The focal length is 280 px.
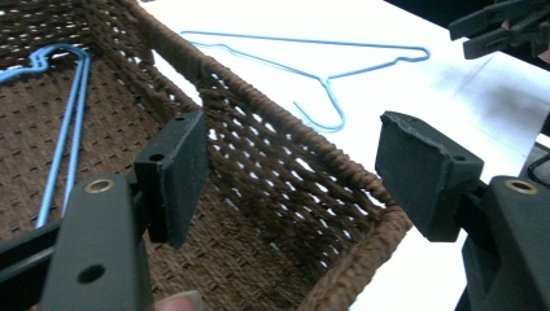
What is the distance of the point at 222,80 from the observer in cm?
17.5

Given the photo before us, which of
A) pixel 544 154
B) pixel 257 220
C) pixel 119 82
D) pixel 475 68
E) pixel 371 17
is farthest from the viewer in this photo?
pixel 544 154

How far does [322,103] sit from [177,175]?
0.938ft

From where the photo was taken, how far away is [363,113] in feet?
1.124

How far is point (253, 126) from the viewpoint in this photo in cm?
17.2

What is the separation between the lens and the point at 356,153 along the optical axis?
29.8 centimetres

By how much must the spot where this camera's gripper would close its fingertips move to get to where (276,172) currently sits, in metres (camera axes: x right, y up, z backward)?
(-0.004, -0.015, -0.066)

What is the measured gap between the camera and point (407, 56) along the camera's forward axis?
0.447 m

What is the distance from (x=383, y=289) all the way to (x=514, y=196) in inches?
6.82

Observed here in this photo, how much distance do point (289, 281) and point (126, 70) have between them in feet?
0.822

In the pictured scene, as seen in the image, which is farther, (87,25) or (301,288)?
(87,25)

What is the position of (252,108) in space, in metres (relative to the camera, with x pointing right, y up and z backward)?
(-0.013, 0.028, -0.165)

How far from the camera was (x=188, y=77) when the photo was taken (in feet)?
0.653

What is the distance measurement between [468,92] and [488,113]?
0.044m

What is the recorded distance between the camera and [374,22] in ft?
1.671

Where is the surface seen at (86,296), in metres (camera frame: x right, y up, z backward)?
(-0.031, -0.023, -0.046)

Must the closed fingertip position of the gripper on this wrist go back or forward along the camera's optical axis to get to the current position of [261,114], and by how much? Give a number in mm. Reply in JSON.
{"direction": "forward", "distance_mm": 53}

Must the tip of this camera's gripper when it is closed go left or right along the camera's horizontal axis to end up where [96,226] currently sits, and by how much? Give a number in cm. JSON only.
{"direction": "left", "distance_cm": 4.3}

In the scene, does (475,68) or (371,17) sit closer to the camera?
(475,68)

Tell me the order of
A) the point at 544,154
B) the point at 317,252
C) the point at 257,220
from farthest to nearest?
1. the point at 544,154
2. the point at 257,220
3. the point at 317,252

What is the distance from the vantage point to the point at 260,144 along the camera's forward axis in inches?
6.86

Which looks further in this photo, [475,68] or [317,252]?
[475,68]

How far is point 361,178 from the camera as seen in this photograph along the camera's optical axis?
0.416 feet

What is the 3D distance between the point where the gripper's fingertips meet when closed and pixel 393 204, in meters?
0.051

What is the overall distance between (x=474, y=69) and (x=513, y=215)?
492mm

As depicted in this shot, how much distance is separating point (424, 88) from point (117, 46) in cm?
38.6

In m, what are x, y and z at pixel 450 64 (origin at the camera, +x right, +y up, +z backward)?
(0.281, 0.147, -0.448)
